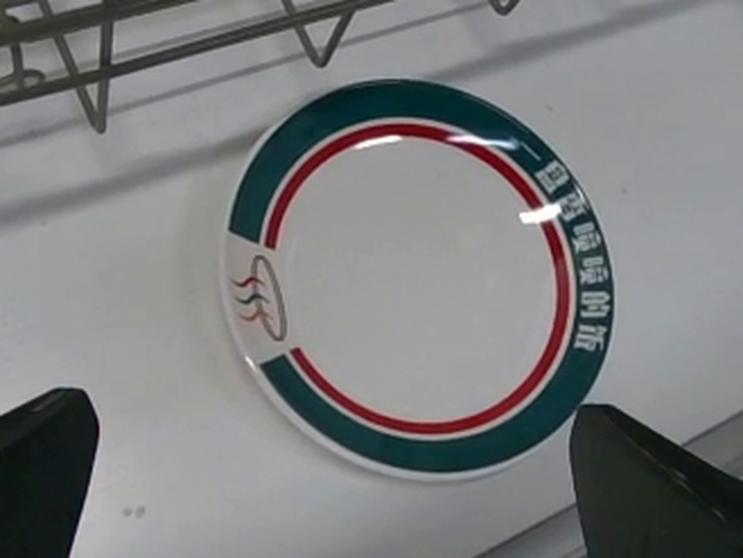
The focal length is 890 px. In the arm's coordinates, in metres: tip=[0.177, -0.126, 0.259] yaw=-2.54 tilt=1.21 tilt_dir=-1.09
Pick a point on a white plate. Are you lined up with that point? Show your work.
White plate: pixel (421, 283)
Going straight down, the gripper lands at: (177, 522)
Offset right in the image ≈ 0.108 m
Offset up in the image ≈ 0.117 m
Image right, in the arm's axes = (cos(yaw), sin(yaw)) = (cos(-2.54), sin(-2.54)) = (-0.824, -0.566)
Image up, in the arm's axes = (-sin(yaw), cos(yaw)) = (0.566, -0.824)
Move = offset right * image right + offset up * image up = 0.108 * (-0.824, -0.566) + 0.117 * (0.566, -0.824) = (-0.023, -0.158) m
Goal = tip + move = (0.177, -0.126) + (-0.023, -0.158) = (0.154, -0.284) m
Distance to move = sqrt((-0.023)^2 + (-0.158)^2) = 0.160 m
Lined up (within 0.02 m)? 0.160 >= 0.02, so no
